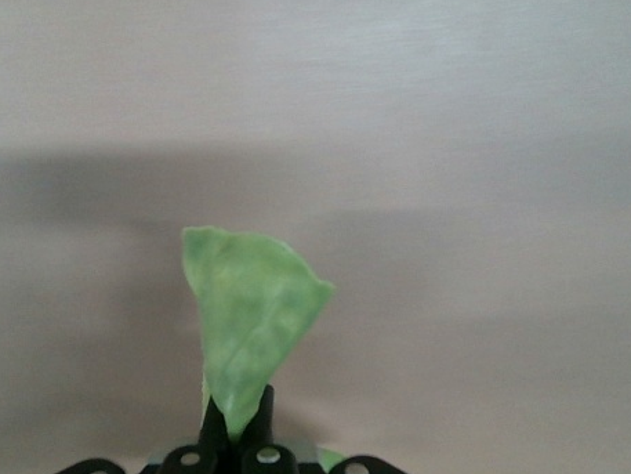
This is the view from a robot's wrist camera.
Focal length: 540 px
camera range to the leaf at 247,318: 14.5 cm
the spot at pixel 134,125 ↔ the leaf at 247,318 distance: 10.1 cm
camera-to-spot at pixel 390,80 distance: 20.6 cm
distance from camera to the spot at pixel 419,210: 21.9 cm
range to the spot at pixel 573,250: 22.8 cm
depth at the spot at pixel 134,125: 20.2 cm
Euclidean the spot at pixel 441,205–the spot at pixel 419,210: 0.9 cm
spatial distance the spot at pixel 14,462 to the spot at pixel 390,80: 23.0 cm
